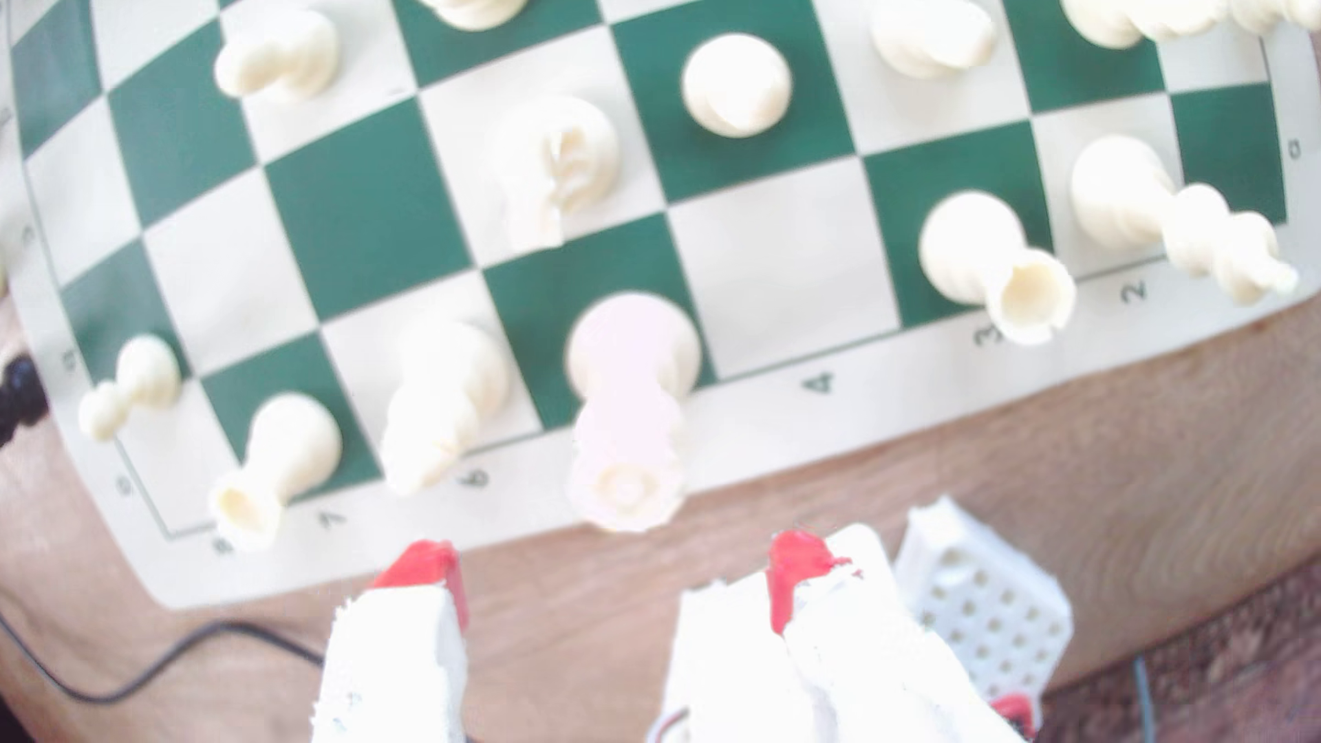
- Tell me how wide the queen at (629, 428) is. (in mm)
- I'd estimate 17mm.
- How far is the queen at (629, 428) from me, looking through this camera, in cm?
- Roughly 12.7cm from the viewpoint.
